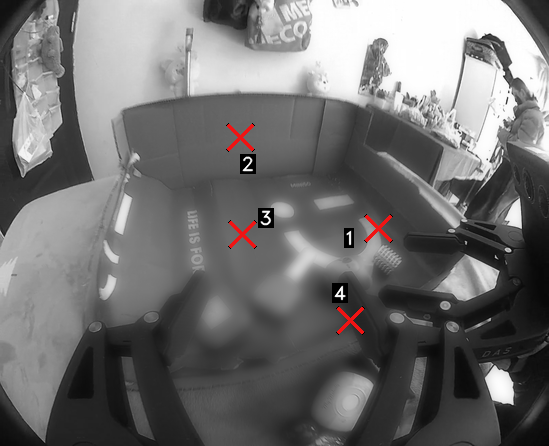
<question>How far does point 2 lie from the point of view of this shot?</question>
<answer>27.8 cm</answer>
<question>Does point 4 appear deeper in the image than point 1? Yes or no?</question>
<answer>No</answer>
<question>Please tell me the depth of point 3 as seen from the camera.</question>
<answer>24.1 cm</answer>
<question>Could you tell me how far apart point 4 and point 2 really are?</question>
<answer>26.3 cm</answer>
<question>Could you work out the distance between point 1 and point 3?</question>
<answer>19.0 cm</answer>
